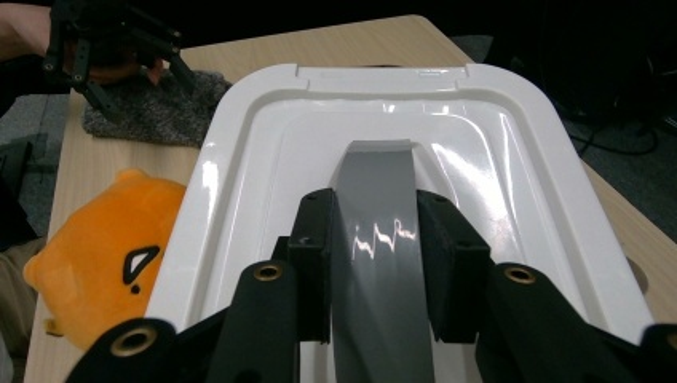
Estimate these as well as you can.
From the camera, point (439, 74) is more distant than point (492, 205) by 0.039 m.
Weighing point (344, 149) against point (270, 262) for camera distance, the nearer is point (270, 262).
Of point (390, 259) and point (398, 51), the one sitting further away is point (398, 51).
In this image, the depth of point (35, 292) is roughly 0.395 m.
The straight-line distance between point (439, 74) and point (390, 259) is 0.137 m.
